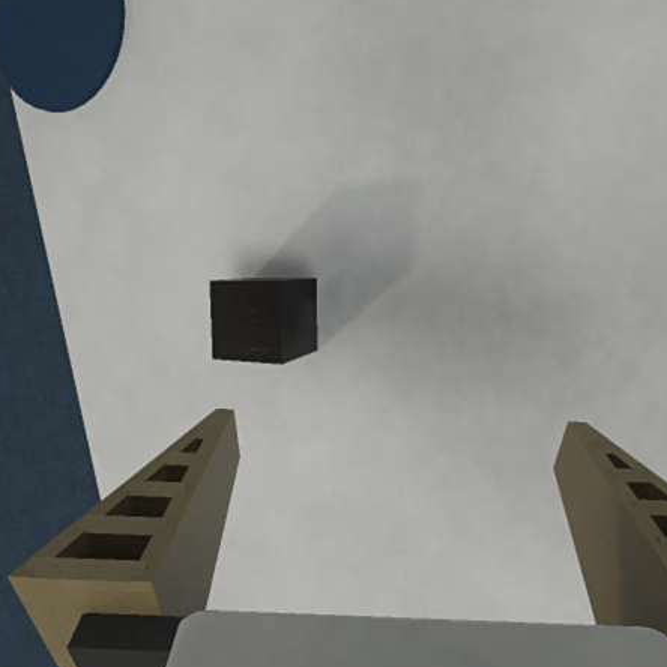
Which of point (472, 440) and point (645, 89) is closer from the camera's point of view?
point (645, 89)

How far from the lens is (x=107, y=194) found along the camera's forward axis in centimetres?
30.1

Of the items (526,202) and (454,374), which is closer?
(526,202)

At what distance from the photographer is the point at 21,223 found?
49.08 inches

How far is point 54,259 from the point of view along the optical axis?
32.4 cm

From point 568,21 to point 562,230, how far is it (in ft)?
0.268

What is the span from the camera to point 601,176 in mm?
198

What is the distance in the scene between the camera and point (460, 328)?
0.229 metres

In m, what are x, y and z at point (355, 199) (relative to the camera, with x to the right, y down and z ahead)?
(0.011, -0.064, 0.241)

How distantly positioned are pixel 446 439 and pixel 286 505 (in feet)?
0.320

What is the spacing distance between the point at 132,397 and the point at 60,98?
0.177m

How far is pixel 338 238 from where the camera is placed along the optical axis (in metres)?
0.247

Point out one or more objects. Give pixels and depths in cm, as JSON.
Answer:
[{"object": "coaster", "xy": [57, 18], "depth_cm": 29.3}, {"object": "block", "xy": [263, 319], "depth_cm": 22.7}]

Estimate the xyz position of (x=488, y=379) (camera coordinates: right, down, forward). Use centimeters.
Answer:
(7.0, 2.0, 22.7)

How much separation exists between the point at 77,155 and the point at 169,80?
7.6 centimetres

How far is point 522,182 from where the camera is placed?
8.28 inches

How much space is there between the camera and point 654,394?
0.661 feet
